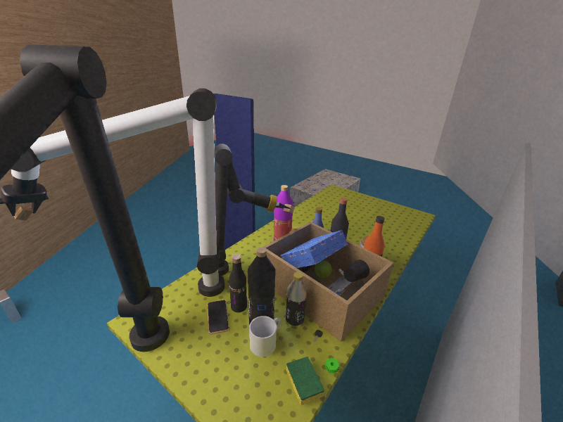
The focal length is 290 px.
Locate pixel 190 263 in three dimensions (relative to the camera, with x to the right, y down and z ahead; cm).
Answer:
(-82.4, 47.4, 262.5)

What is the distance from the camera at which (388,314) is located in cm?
217.4

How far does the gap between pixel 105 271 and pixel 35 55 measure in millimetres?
2402

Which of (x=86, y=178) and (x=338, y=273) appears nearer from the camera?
(x=86, y=178)

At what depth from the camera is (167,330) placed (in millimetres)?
943

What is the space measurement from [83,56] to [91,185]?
0.842ft

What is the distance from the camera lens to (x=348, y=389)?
1674 millimetres

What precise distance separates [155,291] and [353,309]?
617mm

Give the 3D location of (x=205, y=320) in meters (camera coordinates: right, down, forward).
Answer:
(-0.269, 0.386, 1.023)

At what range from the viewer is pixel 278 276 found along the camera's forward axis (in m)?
1.103

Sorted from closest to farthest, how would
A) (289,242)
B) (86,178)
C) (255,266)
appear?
(86,178)
(255,266)
(289,242)

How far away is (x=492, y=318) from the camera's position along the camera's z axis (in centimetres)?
63.8

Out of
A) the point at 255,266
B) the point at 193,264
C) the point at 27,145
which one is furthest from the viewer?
the point at 193,264

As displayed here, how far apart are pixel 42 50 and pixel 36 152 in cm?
39.5

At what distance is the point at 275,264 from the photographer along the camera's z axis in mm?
1092

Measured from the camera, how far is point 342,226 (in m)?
1.254

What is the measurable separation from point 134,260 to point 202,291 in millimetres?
393

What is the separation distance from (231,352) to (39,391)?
1.486m

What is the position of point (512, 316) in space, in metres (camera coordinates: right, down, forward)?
(0.387, 0.177, 0.486)

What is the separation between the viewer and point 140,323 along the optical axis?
88.0 centimetres

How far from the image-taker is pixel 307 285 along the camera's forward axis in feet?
3.263

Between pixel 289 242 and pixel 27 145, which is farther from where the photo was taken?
pixel 289 242
